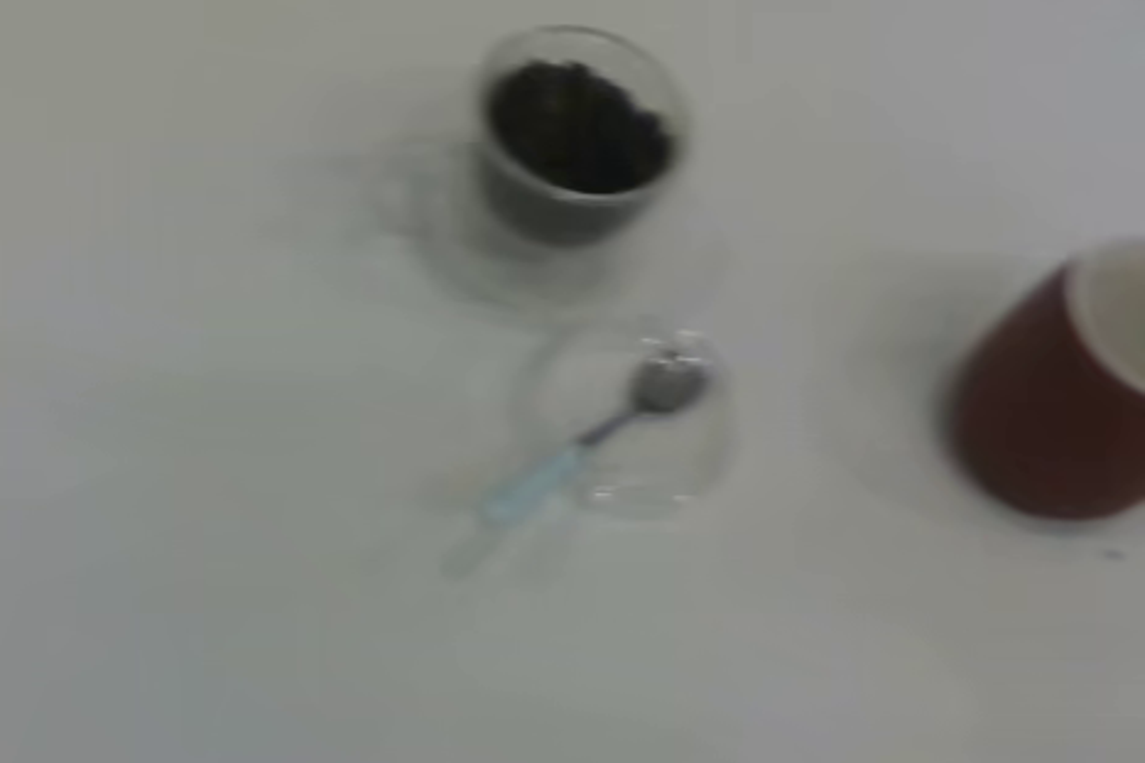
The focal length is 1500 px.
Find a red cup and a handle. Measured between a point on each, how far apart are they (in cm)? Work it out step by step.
Red cup: pixel (1050, 413), depth ≈ 55.3 cm
Handle: pixel (525, 489), depth ≈ 57.0 cm
Difference across the image ≈ 19.1 cm
Depth difference = 57.0 − 55.3 = 1.7 cm
Straight-line distance = √(difference across the image² + depth difference²) = √(19.1² + 1.7²) = 19.2 cm
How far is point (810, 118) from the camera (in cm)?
67.3
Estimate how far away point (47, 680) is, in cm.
51.1
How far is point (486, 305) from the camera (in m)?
0.605
